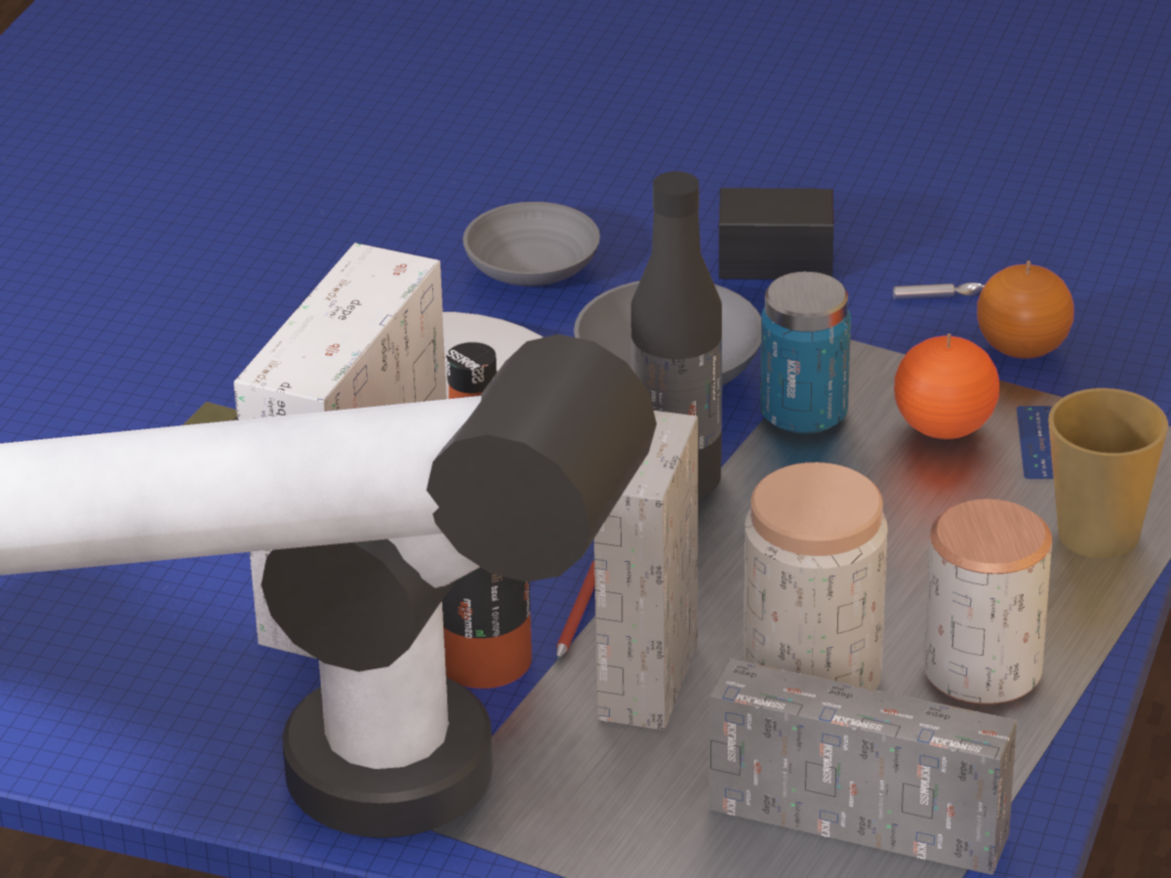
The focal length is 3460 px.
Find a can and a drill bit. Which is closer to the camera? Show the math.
Can: at (987, 601), depth ~ 209.4 cm
Drill bit: at (936, 291), depth ~ 252.2 cm
Compare the depths: 209.4 < 252.2
Answer: can
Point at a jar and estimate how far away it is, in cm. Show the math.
Location: (805, 352)
Edges: (803, 433), (807, 272)
Apparent size = sqrt((807 - 803)**2 + (433 - 272)**2) = 161 px
Real size ~ 11.1 cm
Distance = focal length * real size / apparent size = 3460 * 11.1 / 161 = 238.5 cm
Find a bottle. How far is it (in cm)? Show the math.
Location: (681, 322)
Edges: (631, 334), (721, 334)
Apparent size = 721 - 631 = 90 px
Real size ~ 5.9 cm
Distance = focal length * real size / apparent size = 3460 * 5.9 / 90 = 226.8 cm
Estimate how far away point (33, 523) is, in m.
1.93
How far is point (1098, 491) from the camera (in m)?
2.23
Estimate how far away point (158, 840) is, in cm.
207.3
